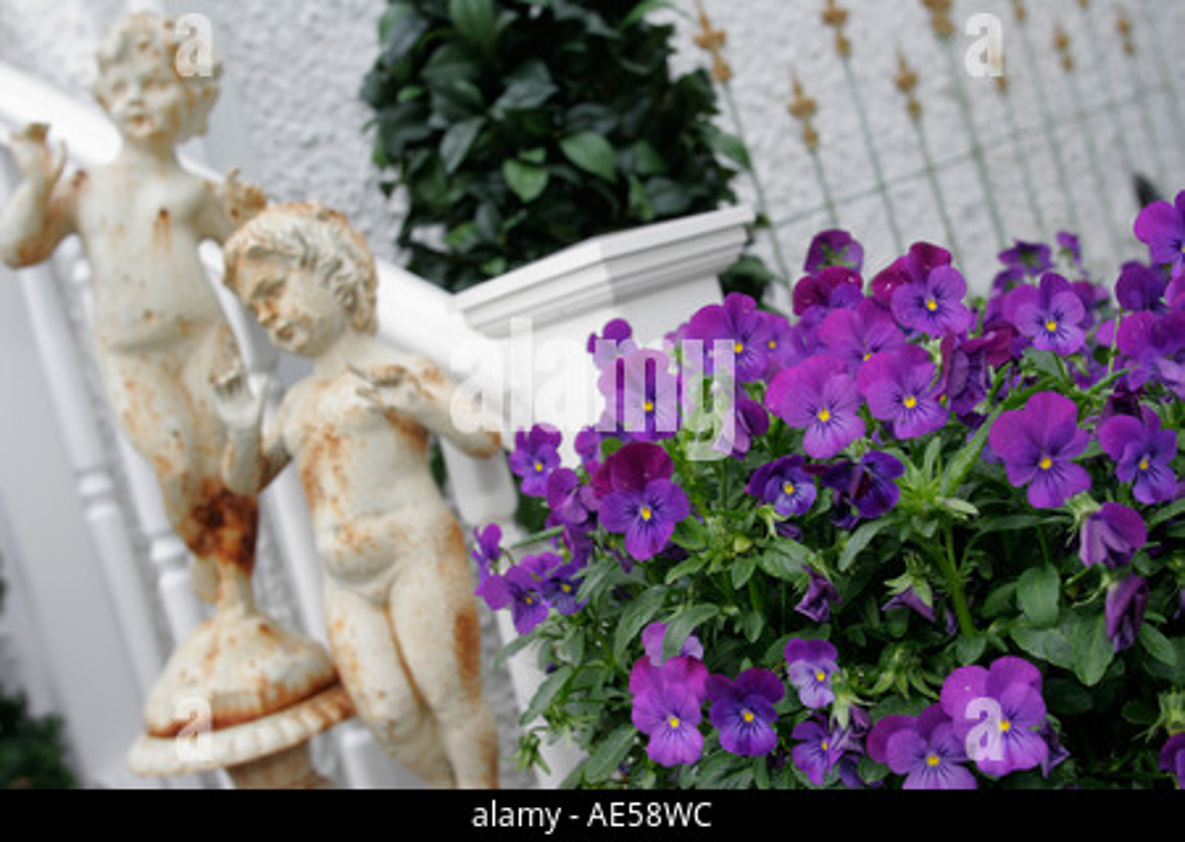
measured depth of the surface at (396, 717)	98 cm
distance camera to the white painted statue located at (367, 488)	97 cm
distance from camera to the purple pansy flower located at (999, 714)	68 cm
